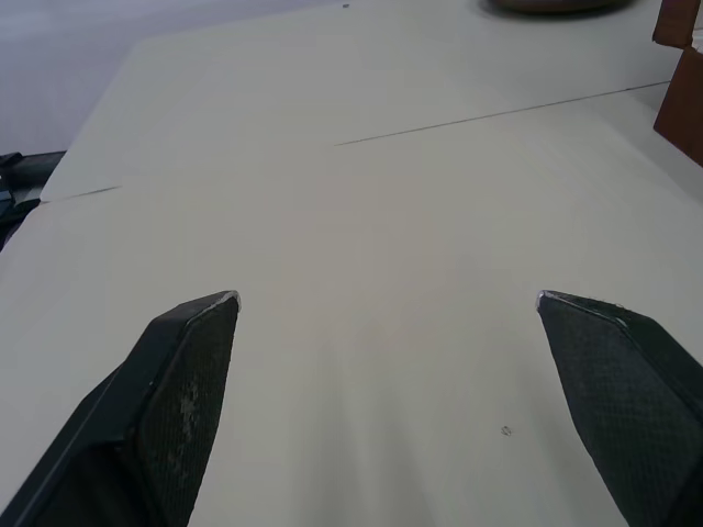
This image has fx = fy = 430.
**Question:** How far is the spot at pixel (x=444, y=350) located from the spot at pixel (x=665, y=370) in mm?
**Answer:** 119mm

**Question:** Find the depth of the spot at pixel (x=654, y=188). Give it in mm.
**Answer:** 240mm

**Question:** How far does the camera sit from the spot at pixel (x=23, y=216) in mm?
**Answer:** 363mm

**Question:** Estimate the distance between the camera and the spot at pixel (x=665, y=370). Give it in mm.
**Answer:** 62mm

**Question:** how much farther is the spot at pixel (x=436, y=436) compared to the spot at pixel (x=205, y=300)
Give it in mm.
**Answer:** 67mm

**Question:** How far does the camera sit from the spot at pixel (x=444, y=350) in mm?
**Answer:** 179mm

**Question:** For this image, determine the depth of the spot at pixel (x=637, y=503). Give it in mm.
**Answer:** 67mm

